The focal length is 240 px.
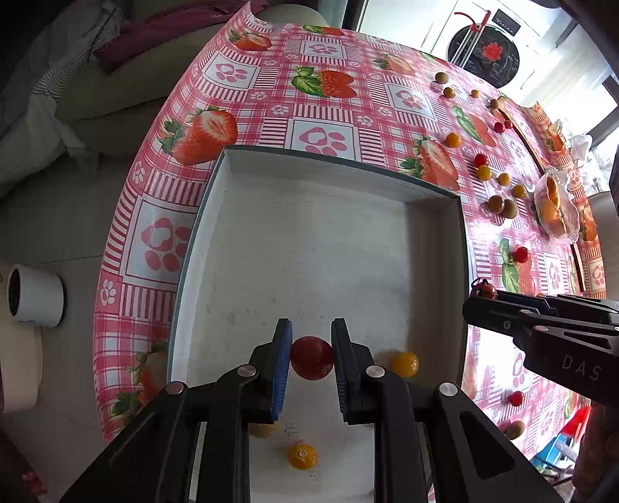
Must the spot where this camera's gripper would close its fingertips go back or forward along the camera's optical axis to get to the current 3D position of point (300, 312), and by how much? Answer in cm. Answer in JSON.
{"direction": "forward", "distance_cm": 4.3}

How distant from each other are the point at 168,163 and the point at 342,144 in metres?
0.17

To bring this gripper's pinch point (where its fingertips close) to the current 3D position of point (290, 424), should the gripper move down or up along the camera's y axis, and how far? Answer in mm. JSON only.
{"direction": "down", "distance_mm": 86}

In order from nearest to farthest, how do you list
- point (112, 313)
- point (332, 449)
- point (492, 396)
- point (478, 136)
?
point (112, 313)
point (332, 449)
point (492, 396)
point (478, 136)

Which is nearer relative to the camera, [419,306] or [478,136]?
[419,306]

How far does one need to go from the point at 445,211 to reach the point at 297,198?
140mm

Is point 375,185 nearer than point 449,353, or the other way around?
point 449,353

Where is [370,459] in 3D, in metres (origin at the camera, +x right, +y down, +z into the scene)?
(0.050, 0.166, 0.148)

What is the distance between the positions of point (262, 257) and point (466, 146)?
315mm

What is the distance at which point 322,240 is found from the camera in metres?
0.19

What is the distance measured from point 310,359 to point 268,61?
0.38 m

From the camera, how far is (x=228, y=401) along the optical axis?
0.06m

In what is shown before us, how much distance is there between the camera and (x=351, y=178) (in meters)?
0.19

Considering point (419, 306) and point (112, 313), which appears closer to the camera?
point (112, 313)

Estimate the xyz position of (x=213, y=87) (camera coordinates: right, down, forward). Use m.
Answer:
(-0.118, -0.213, 0.212)

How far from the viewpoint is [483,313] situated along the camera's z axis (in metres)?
0.12

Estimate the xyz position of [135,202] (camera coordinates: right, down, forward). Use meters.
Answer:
(-0.139, -0.048, 0.147)

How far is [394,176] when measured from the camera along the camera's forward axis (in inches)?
7.17

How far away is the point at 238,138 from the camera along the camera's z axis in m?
0.21

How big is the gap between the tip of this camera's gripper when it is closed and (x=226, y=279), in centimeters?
8.1

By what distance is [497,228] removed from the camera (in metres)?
0.23

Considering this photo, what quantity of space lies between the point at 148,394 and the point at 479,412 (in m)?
0.21

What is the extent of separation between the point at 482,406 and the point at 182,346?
292 mm

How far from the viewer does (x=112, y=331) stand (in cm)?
12.3

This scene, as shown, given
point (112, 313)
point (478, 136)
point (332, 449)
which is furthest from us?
point (478, 136)

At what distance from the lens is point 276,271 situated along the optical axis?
180 millimetres

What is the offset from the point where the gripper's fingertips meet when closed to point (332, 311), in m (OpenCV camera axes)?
(0.015, 0.001, 0.046)
